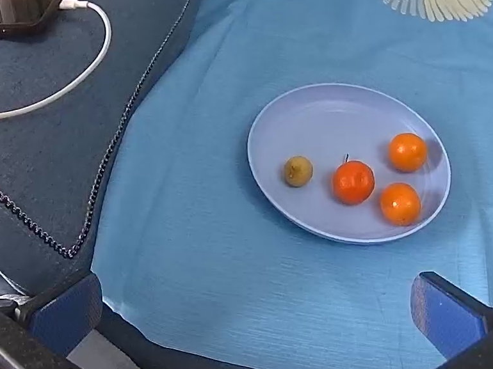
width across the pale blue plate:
19 cm
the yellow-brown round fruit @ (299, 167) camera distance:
42 cm
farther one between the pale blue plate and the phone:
the pale blue plate
